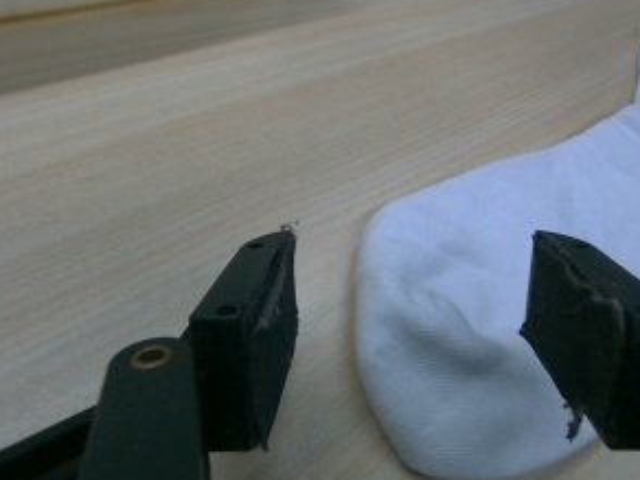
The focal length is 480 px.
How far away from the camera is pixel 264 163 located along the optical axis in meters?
0.15

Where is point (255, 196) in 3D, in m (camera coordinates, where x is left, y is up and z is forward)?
(0.018, 0.013, 0.139)

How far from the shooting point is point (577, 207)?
160 millimetres

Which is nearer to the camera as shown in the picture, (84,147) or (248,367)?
(248,367)

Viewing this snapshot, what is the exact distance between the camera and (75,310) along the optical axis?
113mm

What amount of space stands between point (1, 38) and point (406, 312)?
0.476ft

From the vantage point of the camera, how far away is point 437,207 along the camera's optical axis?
0.14 m

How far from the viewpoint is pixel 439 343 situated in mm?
117

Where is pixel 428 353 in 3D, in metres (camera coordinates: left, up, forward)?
(-0.027, -0.028, 0.117)

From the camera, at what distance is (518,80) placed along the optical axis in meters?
0.20

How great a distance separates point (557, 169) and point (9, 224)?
16.9 centimetres

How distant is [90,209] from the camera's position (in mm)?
128

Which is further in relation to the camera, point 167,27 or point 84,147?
point 167,27

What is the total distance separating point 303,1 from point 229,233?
4.68 inches

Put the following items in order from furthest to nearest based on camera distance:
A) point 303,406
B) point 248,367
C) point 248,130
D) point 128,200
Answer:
point 248,130, point 128,200, point 303,406, point 248,367

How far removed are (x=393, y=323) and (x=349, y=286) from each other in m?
0.02

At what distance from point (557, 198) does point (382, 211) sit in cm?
6.7

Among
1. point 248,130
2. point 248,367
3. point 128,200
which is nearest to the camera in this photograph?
point 248,367

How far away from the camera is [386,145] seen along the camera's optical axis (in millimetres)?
161

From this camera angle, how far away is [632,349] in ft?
0.20

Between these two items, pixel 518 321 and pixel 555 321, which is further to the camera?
pixel 518 321

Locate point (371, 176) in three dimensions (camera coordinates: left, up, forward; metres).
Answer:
(-0.017, 0.020, 0.152)

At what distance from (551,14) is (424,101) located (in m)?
0.12
